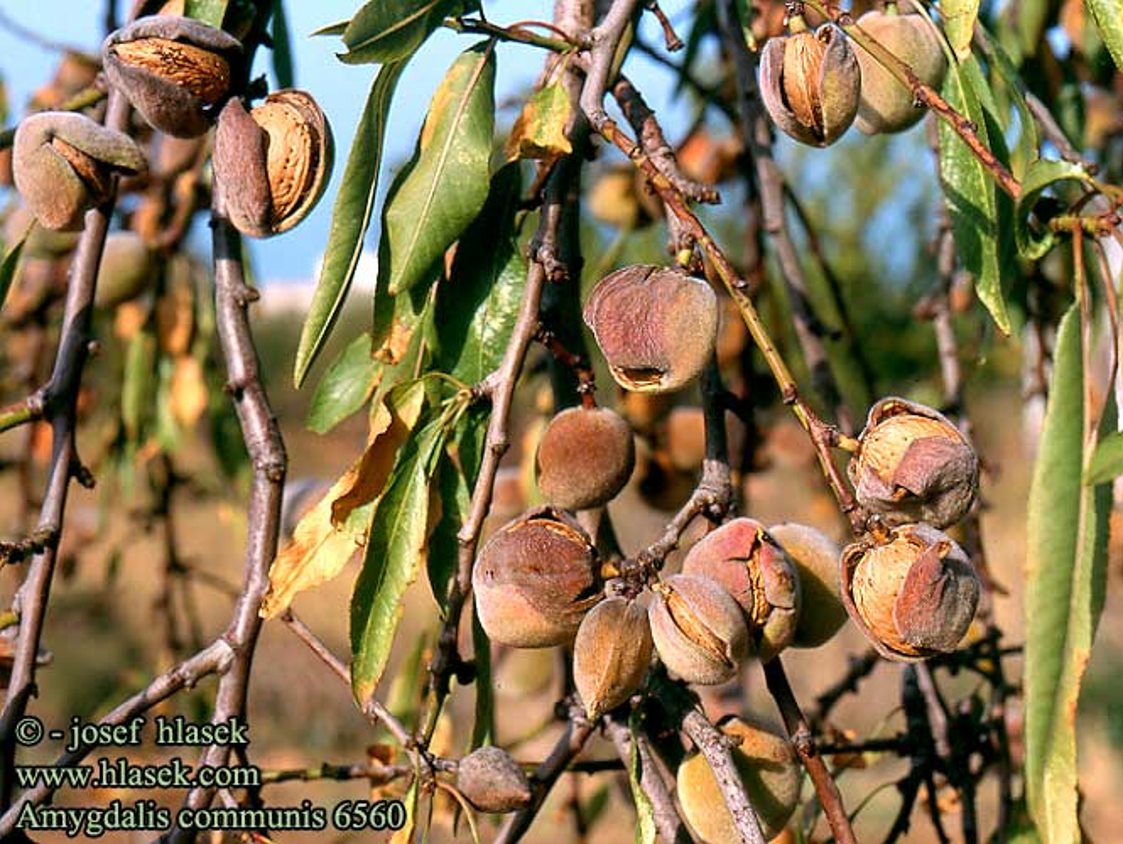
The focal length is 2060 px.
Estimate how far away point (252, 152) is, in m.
0.51
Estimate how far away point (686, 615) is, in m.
0.47
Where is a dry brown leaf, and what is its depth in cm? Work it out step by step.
Position in the image: (340, 503)
Edges: (271, 616), (421, 384)
Span in the image = √((421 - 271)² + (616 - 384)²) = 276 px
Physical span ≈ 7.0 cm
Depth = focal length · physical span / span in the image = 2060 · 7.0 / 276 = 52.2 cm
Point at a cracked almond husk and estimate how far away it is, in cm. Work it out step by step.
Position in the image: (272, 161)
Edges: (254, 237), (291, 90)
Span in the image = √((291 - 254)² + (237 - 90)²) = 152 px
Physical span ≈ 3.8 cm
Depth = focal length · physical span / span in the image = 2060 · 3.8 / 152 = 51.5 cm
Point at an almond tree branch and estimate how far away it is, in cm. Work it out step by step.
Position in the image: (723, 272)
Edges: (591, 54), (865, 520)
Span in the image = √((865 - 591)² + (520 - 54)²) = 541 px
Physical span ≈ 12.2 cm
Depth = focal length · physical span / span in the image = 2060 · 12.2 / 541 = 46.5 cm
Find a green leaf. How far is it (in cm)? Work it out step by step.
Position in the image: (347, 220)
Edges: (299, 385), (390, 64)
Span in the image = √((390 - 299)² + (385 - 64)²) = 334 px
Physical span ≈ 8.1 cm
Depth = focal length · physical span / span in the image = 2060 · 8.1 / 334 = 50.0 cm
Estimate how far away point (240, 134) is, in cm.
51.2
